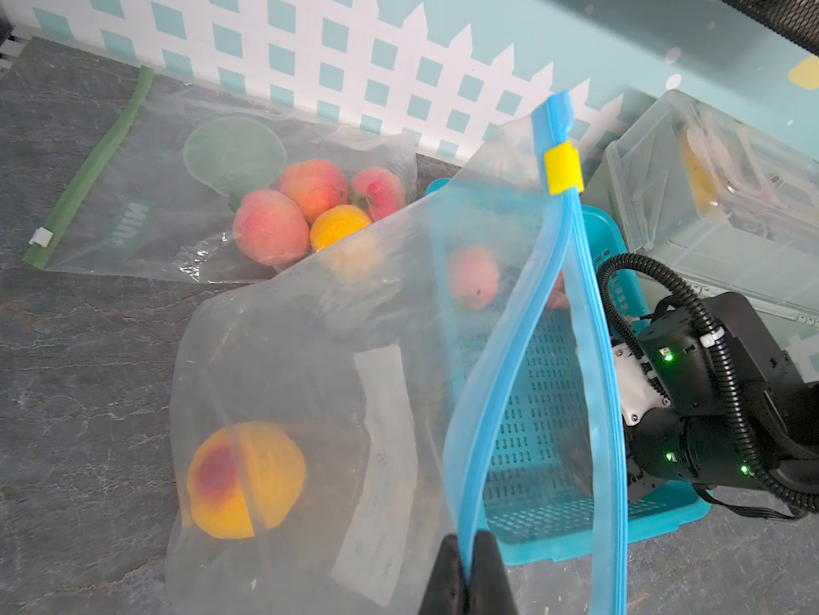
the peach at [314, 181] breadth: 6 cm
spatial distance the green zipper at [102, 154] to the peach at [314, 181]: 21 cm
